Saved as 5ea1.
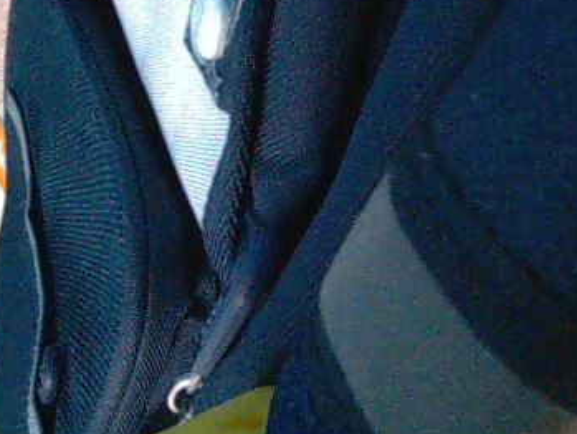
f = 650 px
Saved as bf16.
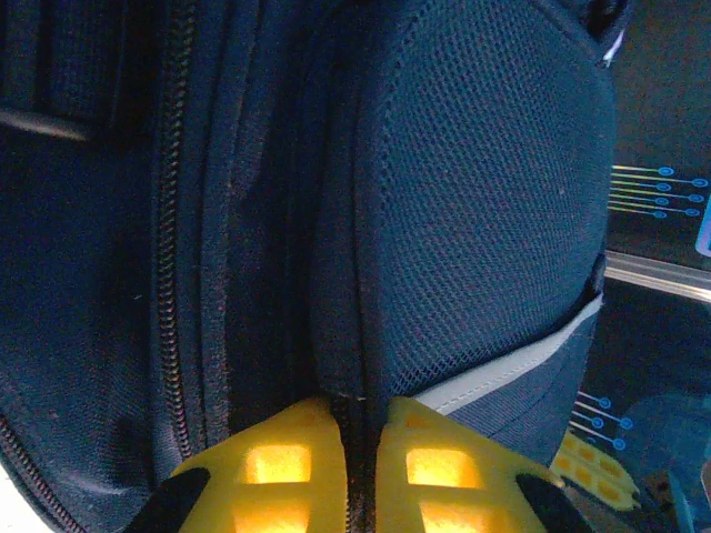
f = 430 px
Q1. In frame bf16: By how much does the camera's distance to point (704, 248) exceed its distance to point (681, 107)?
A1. 202 millimetres

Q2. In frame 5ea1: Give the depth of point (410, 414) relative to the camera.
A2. 55 millimetres

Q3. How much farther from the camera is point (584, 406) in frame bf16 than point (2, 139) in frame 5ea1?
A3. 249 millimetres

